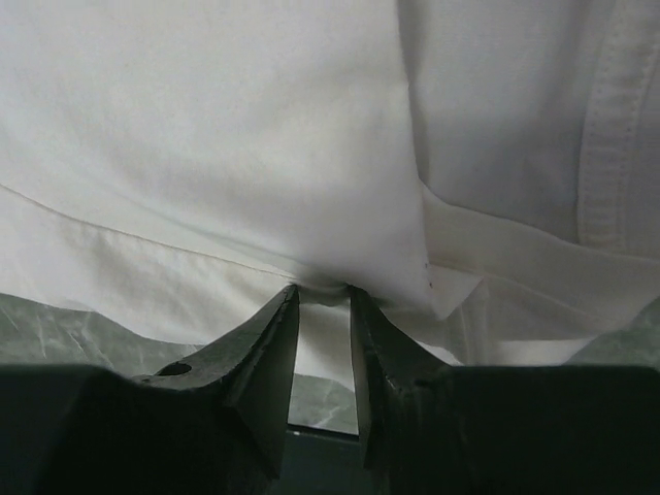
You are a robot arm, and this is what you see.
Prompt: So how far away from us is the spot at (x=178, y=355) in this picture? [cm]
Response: 21.3

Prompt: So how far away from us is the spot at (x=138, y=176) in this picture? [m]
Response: 0.137

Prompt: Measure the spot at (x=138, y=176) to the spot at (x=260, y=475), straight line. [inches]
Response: 4.0

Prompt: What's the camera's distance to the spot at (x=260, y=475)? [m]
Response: 0.084

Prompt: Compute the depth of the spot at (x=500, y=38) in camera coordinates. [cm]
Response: 9.0

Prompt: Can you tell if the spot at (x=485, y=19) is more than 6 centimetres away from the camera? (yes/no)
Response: yes

